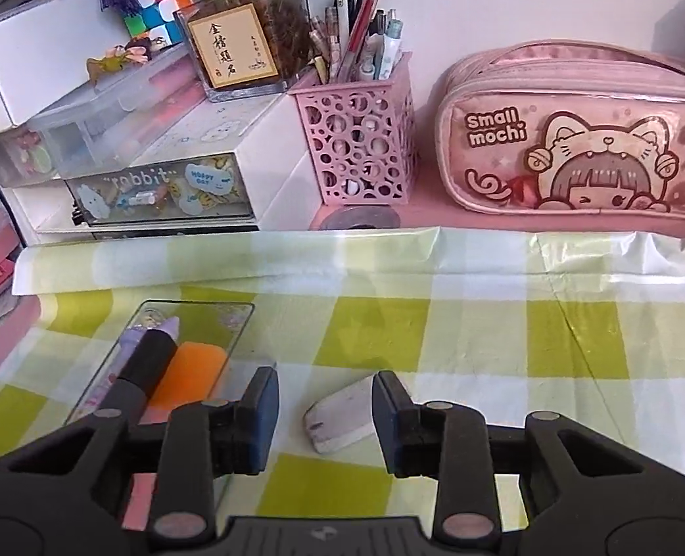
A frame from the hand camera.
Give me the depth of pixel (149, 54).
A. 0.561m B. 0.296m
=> B
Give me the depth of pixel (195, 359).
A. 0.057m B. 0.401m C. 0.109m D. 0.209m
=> D
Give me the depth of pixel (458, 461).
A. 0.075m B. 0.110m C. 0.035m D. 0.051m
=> A
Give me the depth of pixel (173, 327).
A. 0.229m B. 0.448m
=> A
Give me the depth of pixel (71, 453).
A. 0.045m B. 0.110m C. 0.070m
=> C
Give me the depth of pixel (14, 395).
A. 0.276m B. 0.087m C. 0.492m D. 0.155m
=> A
